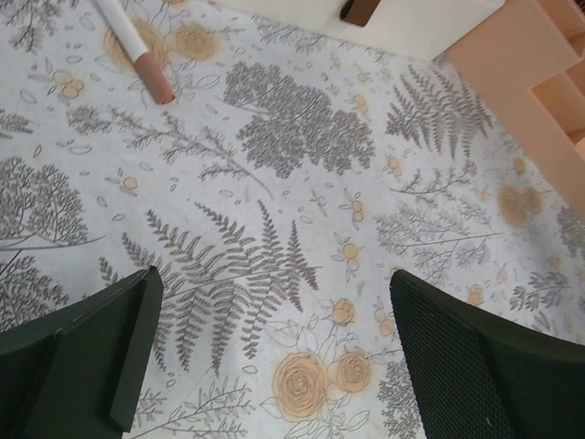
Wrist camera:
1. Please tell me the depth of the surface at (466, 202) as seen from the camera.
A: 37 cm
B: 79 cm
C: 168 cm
A
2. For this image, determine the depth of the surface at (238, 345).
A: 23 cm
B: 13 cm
A
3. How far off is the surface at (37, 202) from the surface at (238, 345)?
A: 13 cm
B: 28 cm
A
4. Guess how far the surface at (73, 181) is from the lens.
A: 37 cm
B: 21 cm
B
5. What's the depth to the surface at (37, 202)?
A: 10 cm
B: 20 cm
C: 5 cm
B
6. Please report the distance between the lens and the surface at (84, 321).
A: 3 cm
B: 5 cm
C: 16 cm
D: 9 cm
D
